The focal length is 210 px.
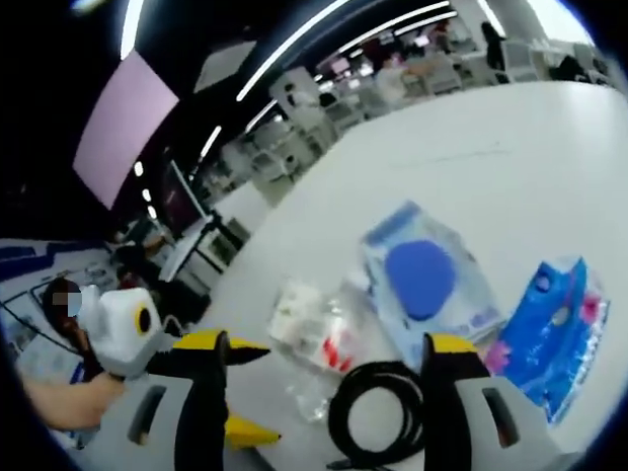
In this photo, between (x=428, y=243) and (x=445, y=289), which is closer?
(x=445, y=289)

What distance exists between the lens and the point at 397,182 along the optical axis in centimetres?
40.4

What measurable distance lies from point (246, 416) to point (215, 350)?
24.6 centimetres

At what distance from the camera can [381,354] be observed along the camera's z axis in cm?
19.0

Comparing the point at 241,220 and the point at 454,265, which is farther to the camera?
the point at 241,220

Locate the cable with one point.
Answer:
(377, 408)

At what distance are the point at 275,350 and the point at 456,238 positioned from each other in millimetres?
289

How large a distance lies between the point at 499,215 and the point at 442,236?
93 millimetres

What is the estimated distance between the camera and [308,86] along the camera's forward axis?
13.768 feet

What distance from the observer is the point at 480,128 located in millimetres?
347

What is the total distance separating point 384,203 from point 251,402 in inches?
15.88

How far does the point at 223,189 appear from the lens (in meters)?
4.934

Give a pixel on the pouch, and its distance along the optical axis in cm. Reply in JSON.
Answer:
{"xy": [423, 277], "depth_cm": 21.2}

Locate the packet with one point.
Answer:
(549, 327)

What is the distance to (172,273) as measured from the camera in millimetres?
543

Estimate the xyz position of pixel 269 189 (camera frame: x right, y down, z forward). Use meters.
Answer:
(-0.761, -0.787, 3.594)

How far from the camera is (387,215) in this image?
1.157ft

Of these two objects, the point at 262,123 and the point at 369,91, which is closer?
the point at 369,91

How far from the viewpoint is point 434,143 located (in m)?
0.426

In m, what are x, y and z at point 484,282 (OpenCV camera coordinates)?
(0.168, 0.045, 0.159)
